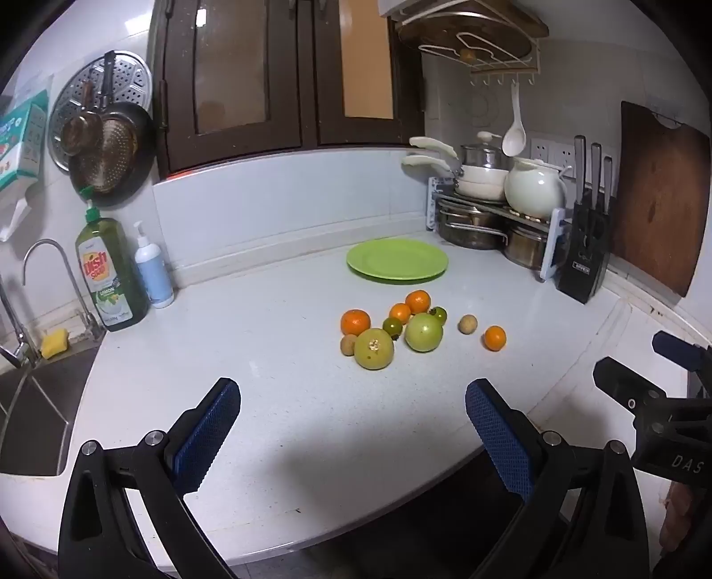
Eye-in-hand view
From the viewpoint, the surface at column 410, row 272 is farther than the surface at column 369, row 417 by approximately 27.0 cm.
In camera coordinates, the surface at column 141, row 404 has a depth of 26.3 cm.
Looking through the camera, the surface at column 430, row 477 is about 20.2 cm away.
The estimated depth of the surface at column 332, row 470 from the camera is 21.5 cm.
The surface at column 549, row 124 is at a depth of 47.7 cm.
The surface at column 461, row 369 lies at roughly 31.6 cm from the camera.
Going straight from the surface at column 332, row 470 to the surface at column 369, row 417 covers 7.1 cm.
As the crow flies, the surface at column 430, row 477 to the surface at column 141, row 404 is 35.8 cm.
